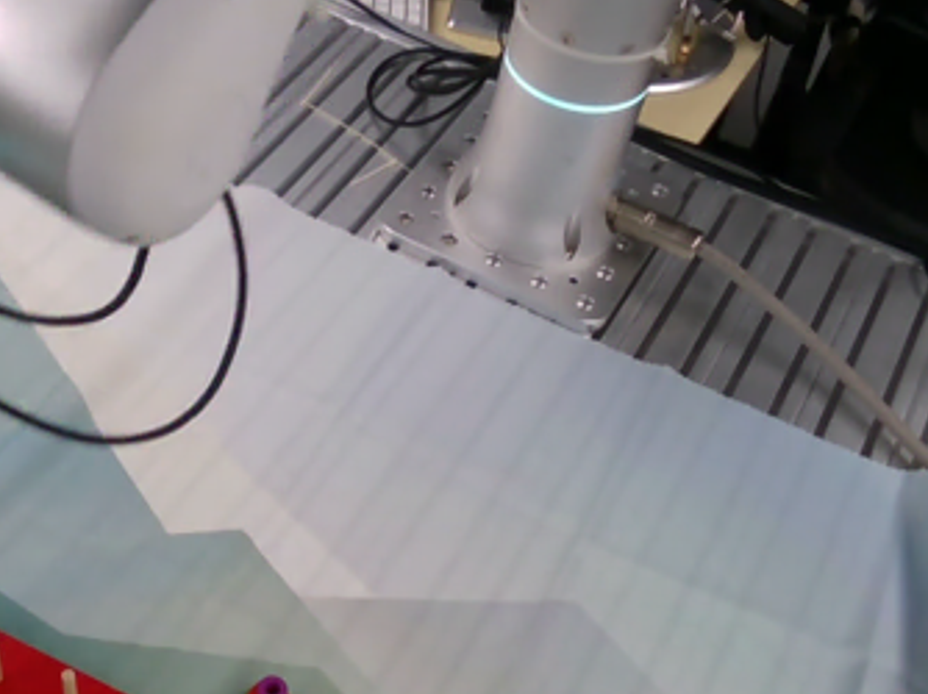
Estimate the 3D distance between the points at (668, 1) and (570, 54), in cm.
8.0
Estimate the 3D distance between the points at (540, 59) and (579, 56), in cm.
3.4
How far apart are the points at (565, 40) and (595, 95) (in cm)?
5.5
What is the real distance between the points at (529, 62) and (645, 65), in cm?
9.2
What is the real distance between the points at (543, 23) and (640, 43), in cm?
7.6
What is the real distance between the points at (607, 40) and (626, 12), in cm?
2.6
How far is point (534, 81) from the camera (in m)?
1.019
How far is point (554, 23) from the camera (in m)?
0.974
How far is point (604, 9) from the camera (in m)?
0.947
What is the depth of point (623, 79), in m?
0.999
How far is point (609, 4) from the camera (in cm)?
94.3
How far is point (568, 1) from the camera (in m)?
0.955
